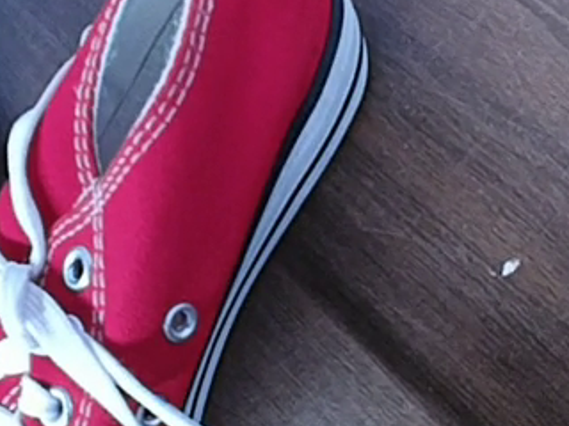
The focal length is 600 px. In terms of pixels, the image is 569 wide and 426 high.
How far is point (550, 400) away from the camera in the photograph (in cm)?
13.0

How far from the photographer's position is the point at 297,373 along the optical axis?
0.15 m

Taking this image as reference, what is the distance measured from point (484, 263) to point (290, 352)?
0.178 feet

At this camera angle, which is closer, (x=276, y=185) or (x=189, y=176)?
(x=189, y=176)

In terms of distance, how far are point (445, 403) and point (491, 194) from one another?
0.05 meters

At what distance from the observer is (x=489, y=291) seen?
14.1cm

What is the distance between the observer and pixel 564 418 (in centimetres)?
12.7

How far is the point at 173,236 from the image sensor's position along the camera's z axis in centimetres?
11.6

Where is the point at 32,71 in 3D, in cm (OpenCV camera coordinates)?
(-9.7, -5.4, 21.5)

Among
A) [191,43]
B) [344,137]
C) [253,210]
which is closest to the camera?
[191,43]

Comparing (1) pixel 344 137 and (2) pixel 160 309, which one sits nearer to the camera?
(2) pixel 160 309

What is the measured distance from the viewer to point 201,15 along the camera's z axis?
0.373 feet

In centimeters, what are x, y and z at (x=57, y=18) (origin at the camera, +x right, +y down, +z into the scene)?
(-8.9, -7.6, 21.8)

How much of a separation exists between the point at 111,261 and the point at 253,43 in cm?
5.3

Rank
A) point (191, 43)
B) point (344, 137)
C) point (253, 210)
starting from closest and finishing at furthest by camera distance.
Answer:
point (191, 43)
point (253, 210)
point (344, 137)

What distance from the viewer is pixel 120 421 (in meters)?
0.11

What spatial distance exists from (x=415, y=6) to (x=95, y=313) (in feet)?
0.40

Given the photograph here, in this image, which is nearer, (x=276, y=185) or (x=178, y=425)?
(x=178, y=425)

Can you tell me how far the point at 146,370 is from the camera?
0.12m

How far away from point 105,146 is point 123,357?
4.4 centimetres

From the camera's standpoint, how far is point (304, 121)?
0.14 metres

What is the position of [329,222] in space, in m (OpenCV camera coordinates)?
(0.012, 0.003, 0.160)
